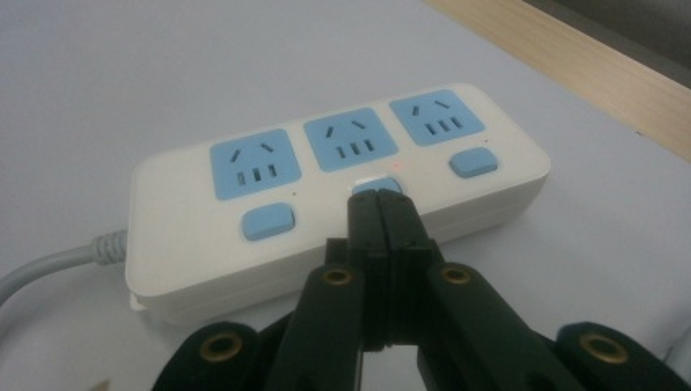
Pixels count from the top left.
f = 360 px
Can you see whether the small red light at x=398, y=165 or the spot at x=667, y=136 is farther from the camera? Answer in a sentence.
I think the spot at x=667, y=136.
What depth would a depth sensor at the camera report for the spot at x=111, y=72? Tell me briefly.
221 millimeters from the camera.
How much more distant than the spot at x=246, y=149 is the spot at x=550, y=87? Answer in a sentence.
The spot at x=550, y=87 is farther by 69 millimeters.
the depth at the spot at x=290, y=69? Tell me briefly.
Approximately 226 millimeters.
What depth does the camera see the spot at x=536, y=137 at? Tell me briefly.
Somewhere near 200 millimeters.
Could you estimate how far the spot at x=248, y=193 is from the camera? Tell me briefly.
Depth: 136 millimeters.
